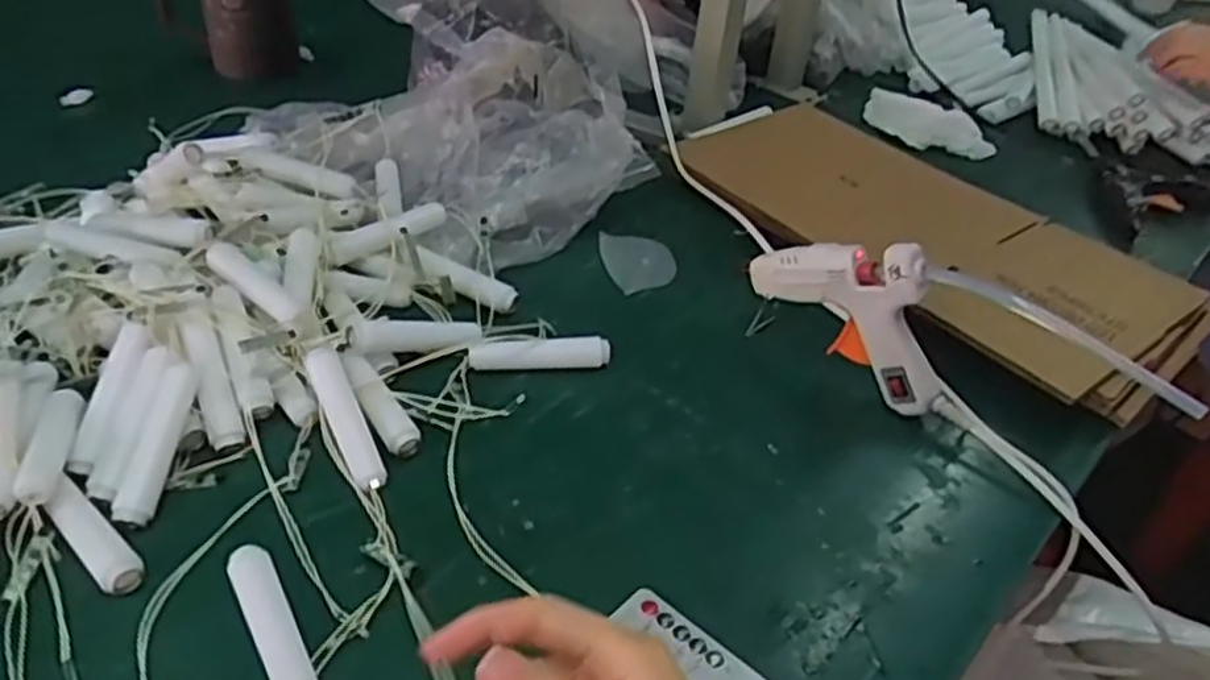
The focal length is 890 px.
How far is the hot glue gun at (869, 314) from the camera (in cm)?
57.0
